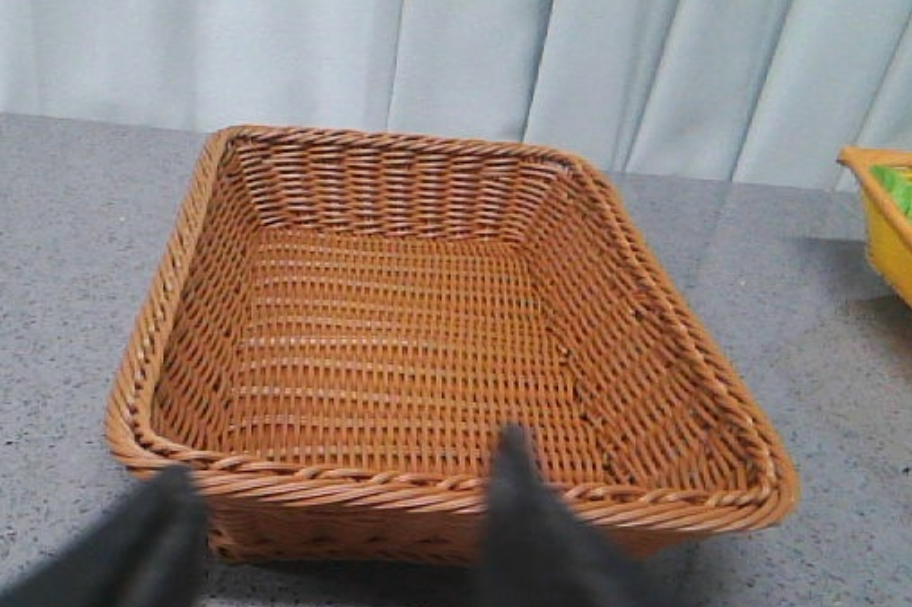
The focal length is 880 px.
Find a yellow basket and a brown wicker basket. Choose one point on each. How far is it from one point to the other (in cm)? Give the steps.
Yellow basket: pixel (900, 250), depth ~ 53.0 cm
Brown wicker basket: pixel (372, 299), depth ~ 50.2 cm
Difference in the image plane ~ 31.7 cm
Depth difference = 53.0 - 50.2 = 2.8 cm
Distance = sqrt(difference in the image plane**2 + depth difference**2) = sqrt(31.7**2 + 2.8**2) = 31.8 cm
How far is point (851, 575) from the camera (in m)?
0.367
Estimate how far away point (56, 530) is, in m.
0.340
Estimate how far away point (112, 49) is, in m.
0.699
